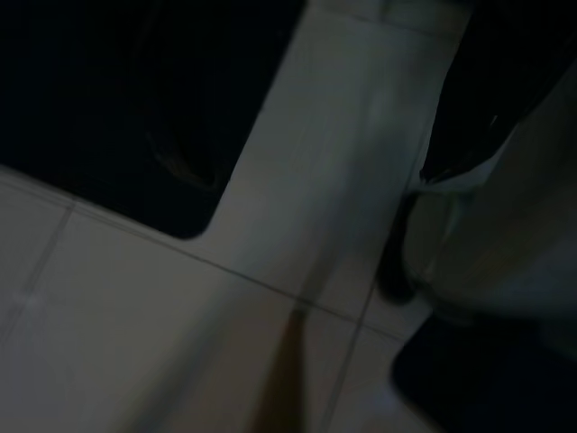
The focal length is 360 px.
[request] Find the depth of the surface at [337, 112]. (in cm)
[reply] approximately 64.3 centimetres
[request] Find the depth of the surface at [211, 293]. (in cm)
[reply] approximately 60.7 centimetres
[request] Find the depth of the surface at [234, 140]. (in cm)
[reply] approximately 65.2 centimetres
[request] Find the depth of the surface at [314, 269]. (in cm)
[reply] approximately 59.1 centimetres
[request] Find the depth of the surface at [345, 24]. (in cm)
[reply] approximately 67.8 centimetres
